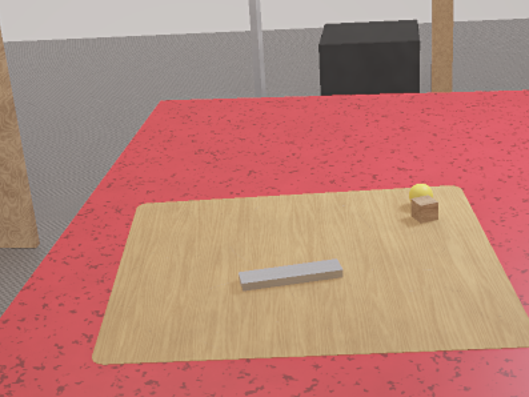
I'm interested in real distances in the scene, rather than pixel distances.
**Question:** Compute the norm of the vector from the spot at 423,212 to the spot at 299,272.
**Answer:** 7.7 in

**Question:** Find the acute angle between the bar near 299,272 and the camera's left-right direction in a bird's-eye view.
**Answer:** 10°

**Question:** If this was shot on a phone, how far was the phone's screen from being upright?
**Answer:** 24°

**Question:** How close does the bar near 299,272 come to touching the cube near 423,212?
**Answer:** 5.6 in

